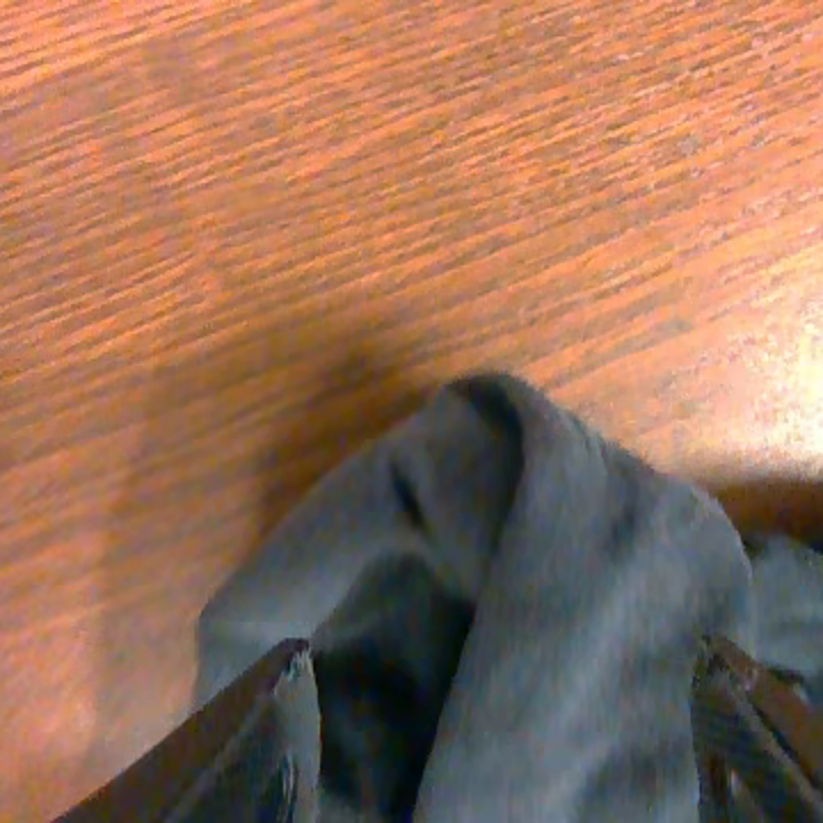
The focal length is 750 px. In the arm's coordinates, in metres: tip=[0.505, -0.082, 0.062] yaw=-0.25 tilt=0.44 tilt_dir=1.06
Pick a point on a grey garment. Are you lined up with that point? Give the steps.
Grey garment: at (504, 574)
Spot straight below the gripper: (481, 603)
Offset right in the image ≈ 0.004 m
Offset up in the image ≈ 0.004 m
Image right, in the arm's axes = (cos(yaw), sin(yaw)) = (cos(-0.25), sin(-0.25)) = (0.969, -0.247)
Image up, in the arm's axes = (-sin(yaw), cos(yaw)) = (0.247, 0.969)
Move = offset right × image right + offset up × image up = 0.004 × (0.969, -0.247) + 0.004 × (0.247, 0.969) = (0.005, 0.003) m
Goal = tip + move = (0.505, -0.082) + (0.005, 0.003) = (0.510, -0.079) m
Length of the move = √(0.005² + 0.003²) = 0.006 m
Lined up (within 0.02 m)? 0.006 < 0.02, so yes
